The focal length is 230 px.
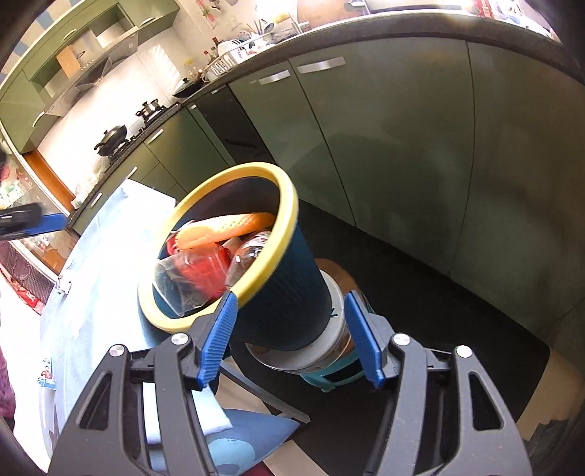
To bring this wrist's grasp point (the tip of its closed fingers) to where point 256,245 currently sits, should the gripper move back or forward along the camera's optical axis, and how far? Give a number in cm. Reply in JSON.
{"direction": "forward", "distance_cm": 10.5}

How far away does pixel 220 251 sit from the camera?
251 millimetres

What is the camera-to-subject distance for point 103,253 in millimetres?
262

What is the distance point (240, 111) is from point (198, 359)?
948 millimetres

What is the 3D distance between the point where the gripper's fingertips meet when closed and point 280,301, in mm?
101

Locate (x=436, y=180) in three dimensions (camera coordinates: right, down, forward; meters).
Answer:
(0.307, -0.125, 0.387)

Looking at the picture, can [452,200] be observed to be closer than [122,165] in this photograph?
Yes

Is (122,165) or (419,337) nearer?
(419,337)

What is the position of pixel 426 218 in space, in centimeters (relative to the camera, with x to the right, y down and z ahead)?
(35.4, -5.6, 50.4)

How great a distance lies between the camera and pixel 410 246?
0.667 metres

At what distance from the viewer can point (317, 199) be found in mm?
987

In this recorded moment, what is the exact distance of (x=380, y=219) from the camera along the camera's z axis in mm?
701

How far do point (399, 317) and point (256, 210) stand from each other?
2.020 feet

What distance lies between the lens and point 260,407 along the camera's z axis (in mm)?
665

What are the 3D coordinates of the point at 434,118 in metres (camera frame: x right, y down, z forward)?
(0.247, -0.207, 0.284)

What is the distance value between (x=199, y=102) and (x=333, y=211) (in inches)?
38.00

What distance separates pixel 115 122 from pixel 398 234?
2.268m

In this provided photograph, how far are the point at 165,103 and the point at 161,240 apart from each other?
6.270ft

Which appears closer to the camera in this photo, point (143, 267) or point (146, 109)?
point (143, 267)

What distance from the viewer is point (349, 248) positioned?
0.908 metres

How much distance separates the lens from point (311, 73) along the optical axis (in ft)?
1.327

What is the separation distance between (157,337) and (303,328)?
0.191m

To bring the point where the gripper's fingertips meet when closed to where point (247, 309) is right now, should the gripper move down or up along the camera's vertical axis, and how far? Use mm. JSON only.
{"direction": "down", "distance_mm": 29}

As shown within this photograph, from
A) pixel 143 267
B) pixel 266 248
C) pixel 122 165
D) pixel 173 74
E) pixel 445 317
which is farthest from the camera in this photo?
pixel 173 74

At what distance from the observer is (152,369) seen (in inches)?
2.41

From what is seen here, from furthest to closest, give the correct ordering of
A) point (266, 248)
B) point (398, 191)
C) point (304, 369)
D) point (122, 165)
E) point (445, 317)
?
point (122, 165), point (445, 317), point (398, 191), point (304, 369), point (266, 248)

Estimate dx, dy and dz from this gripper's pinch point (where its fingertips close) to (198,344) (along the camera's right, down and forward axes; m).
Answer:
(-0.037, 0.004, -0.053)
